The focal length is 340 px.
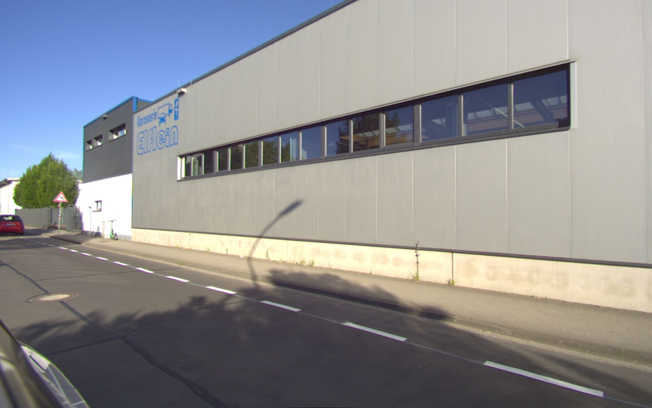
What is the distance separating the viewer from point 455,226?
7264mm

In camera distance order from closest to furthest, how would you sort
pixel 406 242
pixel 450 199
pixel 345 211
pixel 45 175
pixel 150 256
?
1. pixel 450 199
2. pixel 406 242
3. pixel 345 211
4. pixel 150 256
5. pixel 45 175

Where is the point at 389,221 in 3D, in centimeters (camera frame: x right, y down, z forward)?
(168, 45, 833)

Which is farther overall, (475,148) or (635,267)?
(475,148)

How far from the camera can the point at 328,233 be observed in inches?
378

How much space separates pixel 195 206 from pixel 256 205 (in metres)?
4.30

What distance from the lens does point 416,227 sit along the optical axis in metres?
7.85

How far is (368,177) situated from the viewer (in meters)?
8.77

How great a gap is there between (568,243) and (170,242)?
15.5 metres

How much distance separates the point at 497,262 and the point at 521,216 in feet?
3.26

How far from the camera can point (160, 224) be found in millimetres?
16996

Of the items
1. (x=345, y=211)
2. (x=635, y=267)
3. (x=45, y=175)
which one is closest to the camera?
(x=635, y=267)

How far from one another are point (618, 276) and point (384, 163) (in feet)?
16.0

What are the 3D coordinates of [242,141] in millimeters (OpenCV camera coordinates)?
(-2899, -2207, 12495)

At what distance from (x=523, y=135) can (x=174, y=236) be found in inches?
575

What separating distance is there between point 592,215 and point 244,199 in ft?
32.4

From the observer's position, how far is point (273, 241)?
1119cm

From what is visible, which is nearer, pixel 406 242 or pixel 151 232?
pixel 406 242

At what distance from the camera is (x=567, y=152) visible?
19.7ft

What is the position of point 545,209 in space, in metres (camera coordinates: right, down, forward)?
(4.11, 0.11, 6.21)

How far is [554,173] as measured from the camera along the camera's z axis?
612cm

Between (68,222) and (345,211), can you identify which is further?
(68,222)

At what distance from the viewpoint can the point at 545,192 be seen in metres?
6.20
